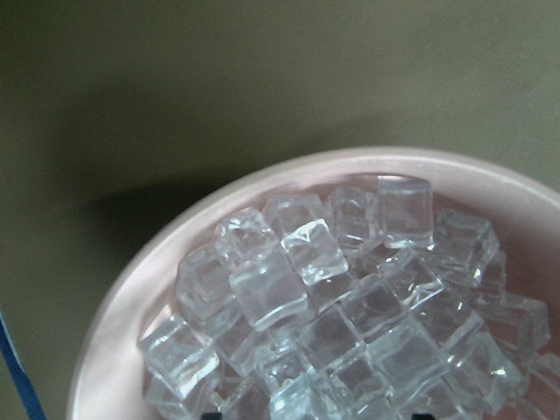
What's the grasp width for the ice at (179, 356)?
1.2 inches

the bowl or the ice at (179, 356) nearer to camera
The bowl

How far is the bowl at (521, 207) away from the ice at (179, 356)?
5.6 inches

